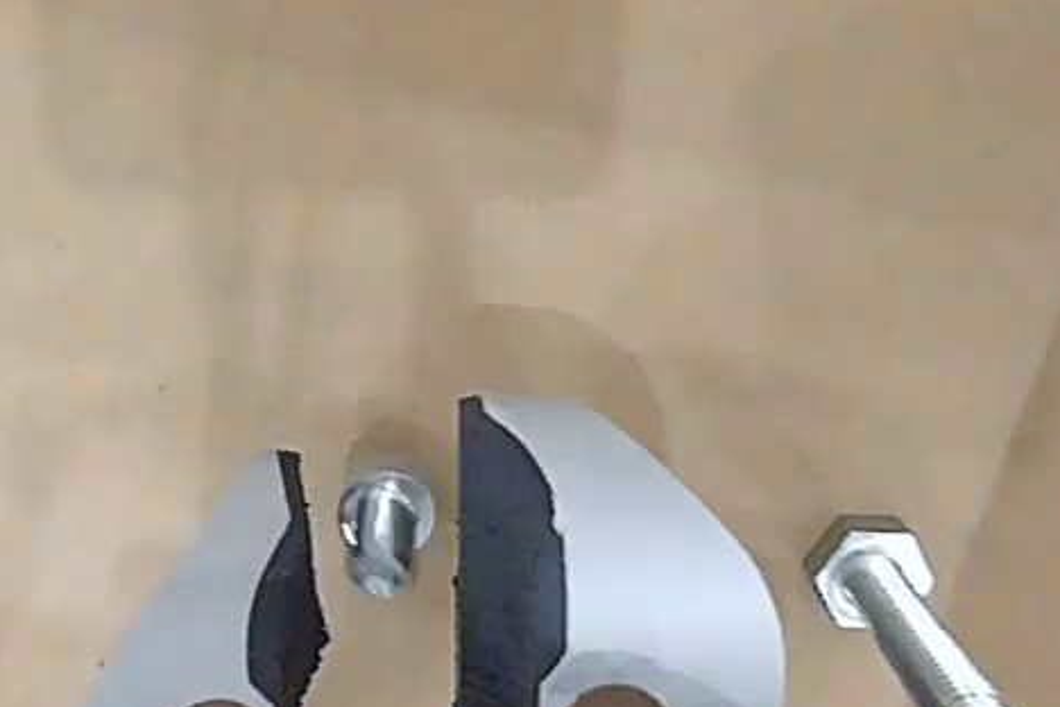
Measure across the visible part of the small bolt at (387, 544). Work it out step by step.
Physical size ≈ 1.6 cm
Opposite edges: (387, 465), (387, 597)
Size in the image = 597 − 465 = 132 px
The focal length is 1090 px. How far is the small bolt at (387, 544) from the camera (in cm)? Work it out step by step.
Depth = focal length × physical size / size in the image = 1090 × 1.6 / 132 = 13.2 cm
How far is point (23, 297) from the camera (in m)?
0.137
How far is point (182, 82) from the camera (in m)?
0.126
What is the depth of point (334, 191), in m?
0.130
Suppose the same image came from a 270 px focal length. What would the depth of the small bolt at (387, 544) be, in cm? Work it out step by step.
Depth = focal length × physical size / size in the image = 270 × 1.6 / 132 = 3.3 cm
